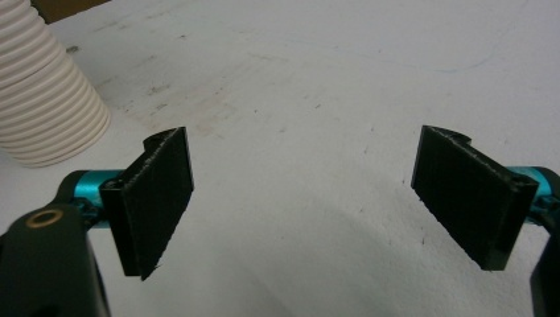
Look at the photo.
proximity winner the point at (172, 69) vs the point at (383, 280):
The point at (383, 280).
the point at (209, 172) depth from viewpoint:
17.1 cm.
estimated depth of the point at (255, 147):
18.0 cm.
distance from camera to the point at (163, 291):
12.5 cm.
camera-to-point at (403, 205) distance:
13.6 cm.
